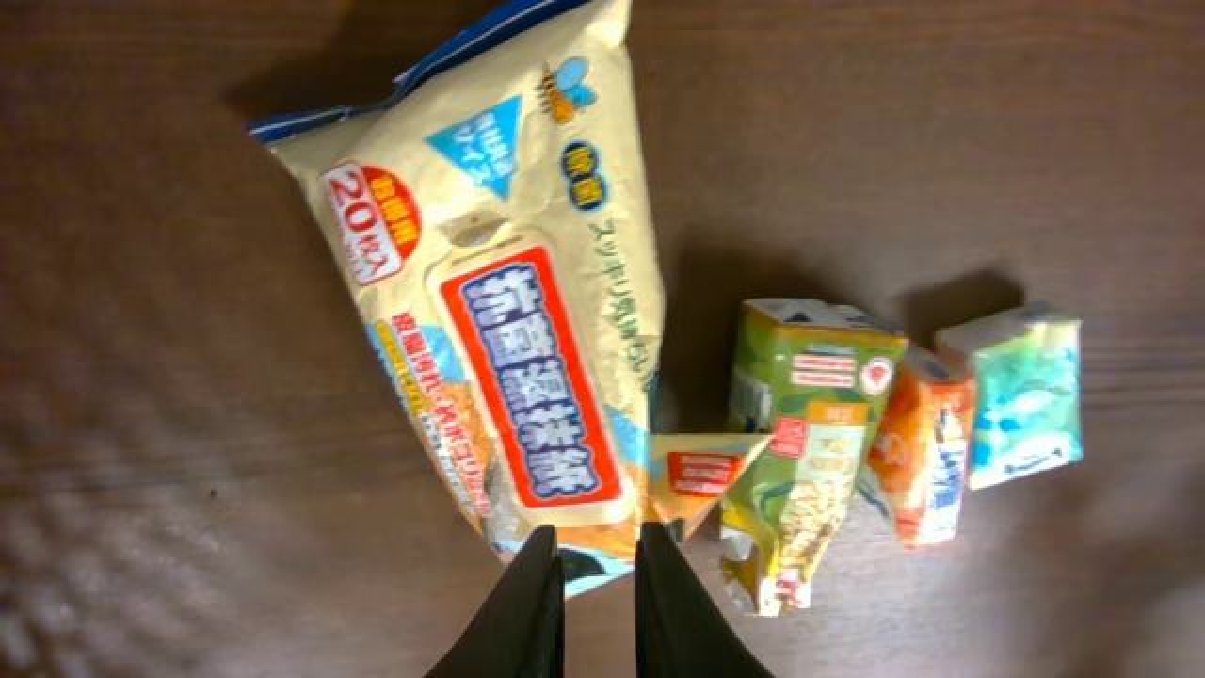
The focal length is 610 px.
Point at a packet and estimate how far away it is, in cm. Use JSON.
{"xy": [818, 355], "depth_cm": 23.9}
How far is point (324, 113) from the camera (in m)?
0.207
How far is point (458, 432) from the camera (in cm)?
21.3
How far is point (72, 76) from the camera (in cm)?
21.5
